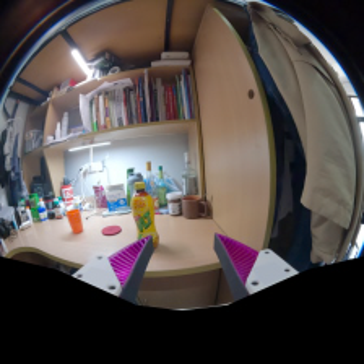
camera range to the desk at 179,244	17.0 inches.
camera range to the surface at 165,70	25.1 inches.
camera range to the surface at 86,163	37.7 inches.
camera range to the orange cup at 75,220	18.2 inches.
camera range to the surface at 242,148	14.0 inches.
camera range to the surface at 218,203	22.2 inches.
